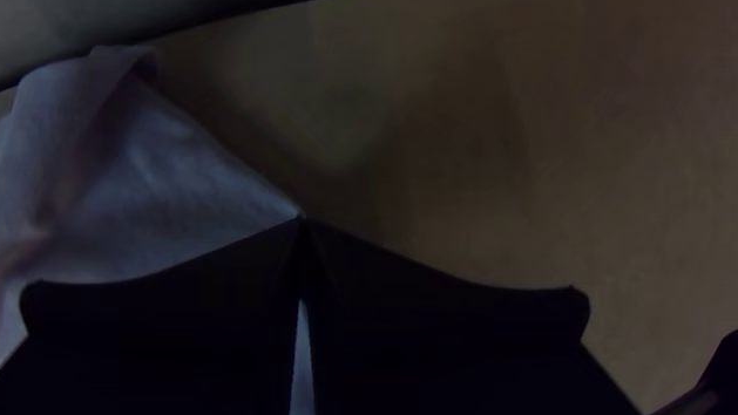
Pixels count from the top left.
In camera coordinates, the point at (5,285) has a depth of 9.9 cm.
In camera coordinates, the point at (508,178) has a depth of 11.9 cm.
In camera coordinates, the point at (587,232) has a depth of 11.8 cm.
